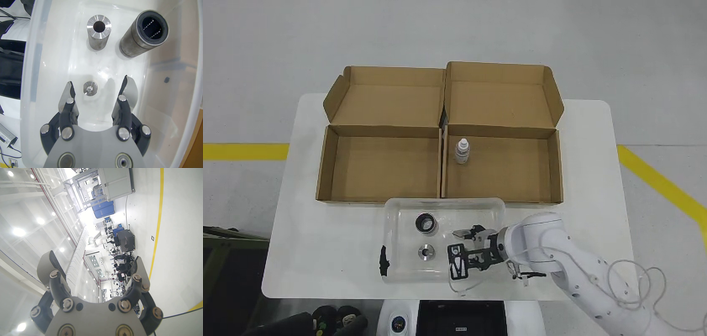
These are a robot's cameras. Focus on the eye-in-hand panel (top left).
What's the range from the camera to the spot at column 81, row 36?
16.2 centimetres
Looking at this photo, what's the depth of the spot at column 25, row 56?
6.7 centimetres
What is the distance between the spot at column 22, row 119 and the spot at column 140, row 14, measured point to point?
18.6 centimetres
What's the difference between how far the spot at column 97, row 11 is and how far the spot at column 140, row 14 is from the camera?
6.5 centimetres
From this vantage point, how far off is the spot at column 22, row 119?
7.1 centimetres
Is the spot at column 127, row 40 nearer to the camera than the spot at column 23, row 157, or the other way round?
The spot at column 23, row 157
